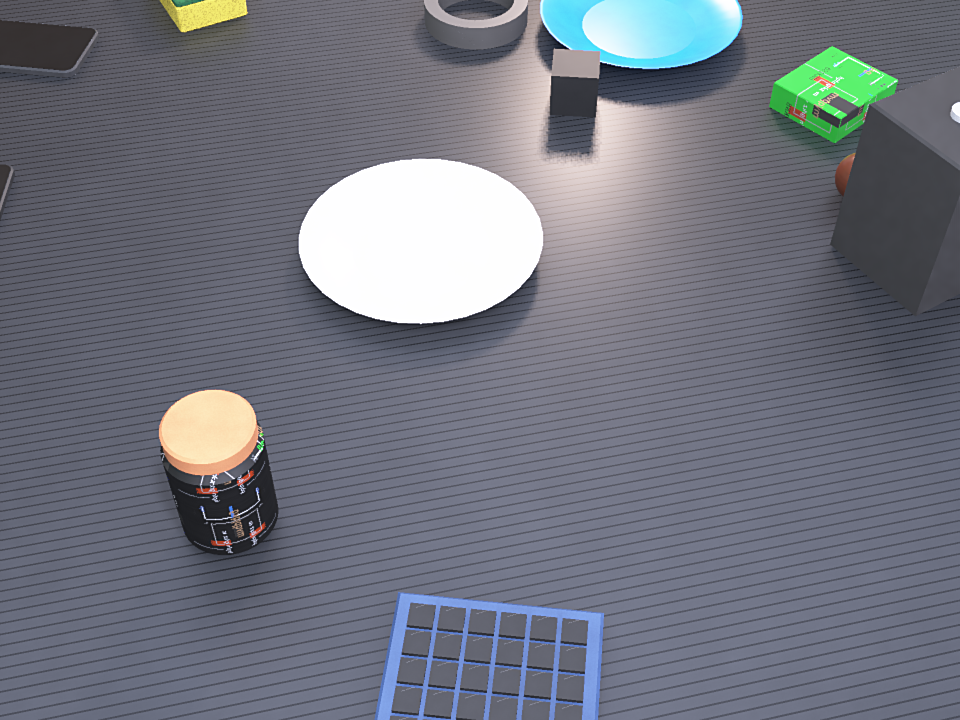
Where along the depth axis is the jar @ column 218, row 471, counting from the camera? 29.5 in
Quick one: the point at column 881, row 396 or the box @ column 831, row 93, which is farther out from the camera? The box @ column 831, row 93
How far from the camera would you say the point at column 225, row 398 is? 30.5 in
Say which is nearer to the lens: the point at column 156, row 408 or the cube @ column 574, row 83. The point at column 156, row 408
